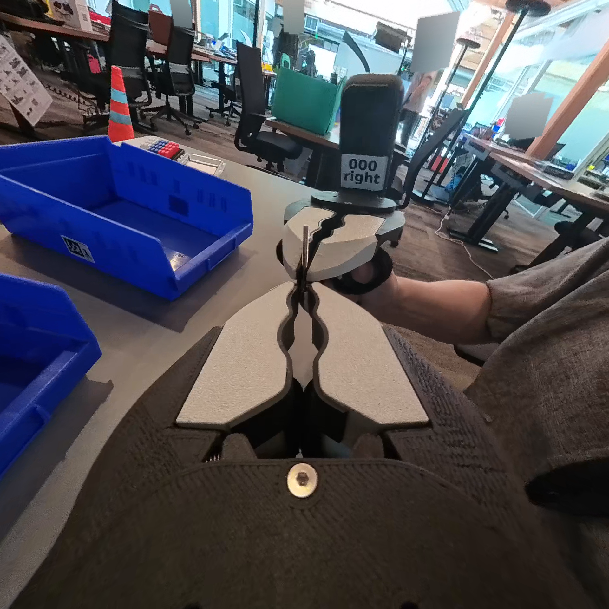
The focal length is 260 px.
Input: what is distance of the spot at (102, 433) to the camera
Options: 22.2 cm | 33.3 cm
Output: 22.2 cm
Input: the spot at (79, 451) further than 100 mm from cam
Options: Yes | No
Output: Yes
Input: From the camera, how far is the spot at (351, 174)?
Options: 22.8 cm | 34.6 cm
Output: 22.8 cm
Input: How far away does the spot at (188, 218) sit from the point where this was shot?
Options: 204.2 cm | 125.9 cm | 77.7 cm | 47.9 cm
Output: 47.9 cm
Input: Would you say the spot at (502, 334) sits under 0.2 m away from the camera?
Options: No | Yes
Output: No
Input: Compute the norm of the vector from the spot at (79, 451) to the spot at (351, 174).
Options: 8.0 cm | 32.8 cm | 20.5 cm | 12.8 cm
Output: 32.8 cm
